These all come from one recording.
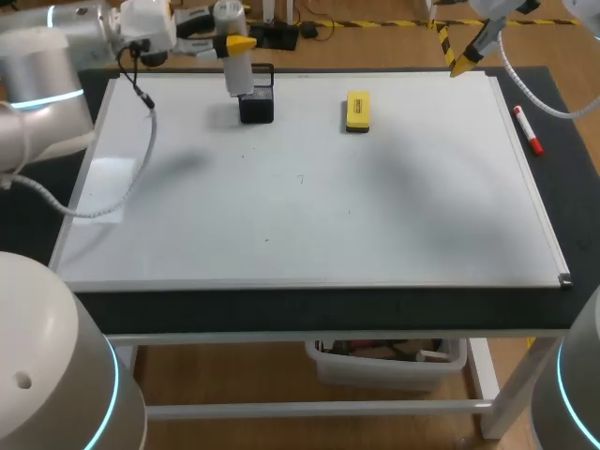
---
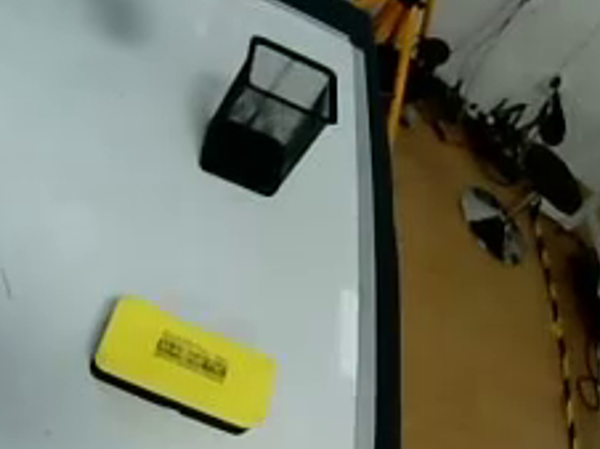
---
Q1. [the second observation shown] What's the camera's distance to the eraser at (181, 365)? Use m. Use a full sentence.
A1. The photo places the eraser at (181, 365) at a depth of 0.332 meters.

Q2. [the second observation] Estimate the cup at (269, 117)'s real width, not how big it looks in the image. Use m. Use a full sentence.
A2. To fit around the cup at (269, 117), the fingers should spread 0.076 meters.

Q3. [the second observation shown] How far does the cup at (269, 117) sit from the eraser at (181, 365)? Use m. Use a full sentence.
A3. distance from the eraser at (181, 365) to the cup at (269, 117) is roughly 0.199 meters

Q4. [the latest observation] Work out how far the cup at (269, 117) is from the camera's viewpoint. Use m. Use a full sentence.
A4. The scene depth at the cup at (269, 117) is 0.410 meters.

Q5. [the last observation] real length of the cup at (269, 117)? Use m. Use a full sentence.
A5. The longest measurement of the cup at (269, 117) is around 0.124 meters.

